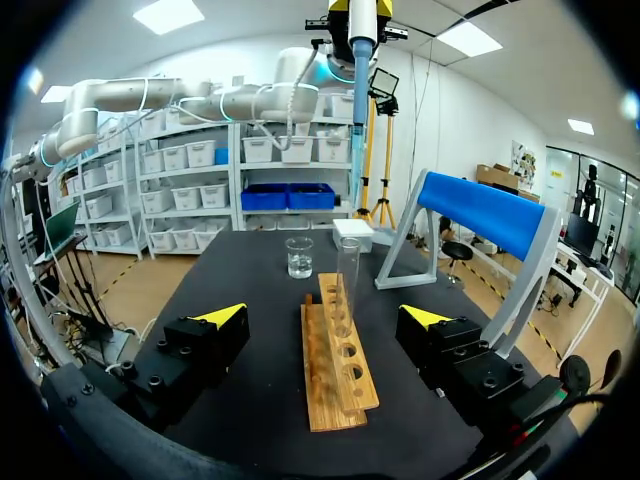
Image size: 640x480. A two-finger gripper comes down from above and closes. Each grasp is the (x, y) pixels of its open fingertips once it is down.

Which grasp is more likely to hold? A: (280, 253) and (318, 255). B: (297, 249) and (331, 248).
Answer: A

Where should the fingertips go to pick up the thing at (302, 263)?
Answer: [[281, 254], [317, 253]]

